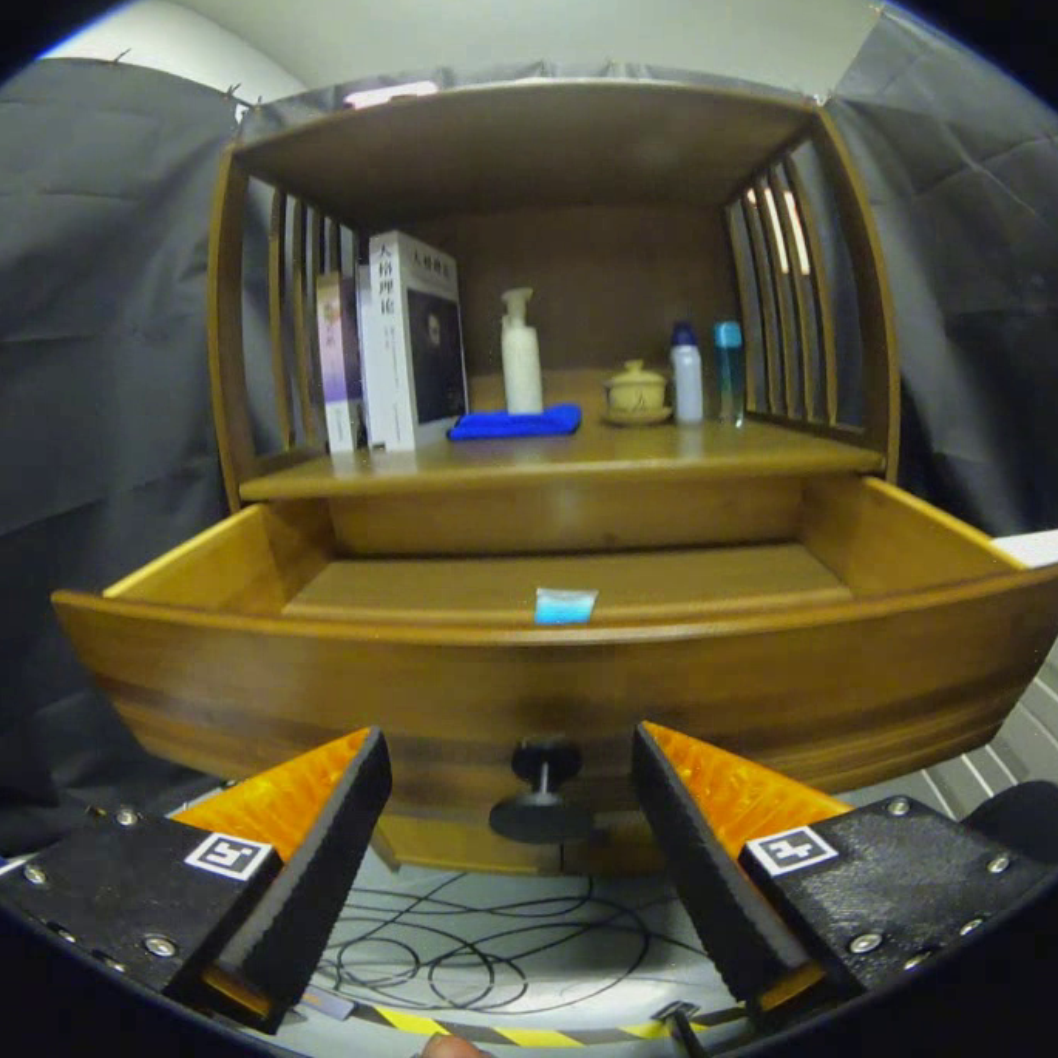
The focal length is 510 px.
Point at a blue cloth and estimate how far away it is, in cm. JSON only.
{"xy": [516, 422], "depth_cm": 53.7}
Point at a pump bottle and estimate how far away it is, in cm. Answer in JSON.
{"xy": [521, 352], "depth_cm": 55.0}
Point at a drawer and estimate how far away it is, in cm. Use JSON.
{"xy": [570, 686], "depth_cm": 16.2}
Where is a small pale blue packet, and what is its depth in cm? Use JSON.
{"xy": [566, 606], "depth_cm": 36.8}
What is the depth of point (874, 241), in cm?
24.5
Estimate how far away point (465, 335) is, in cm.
64.9
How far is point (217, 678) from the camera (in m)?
0.189
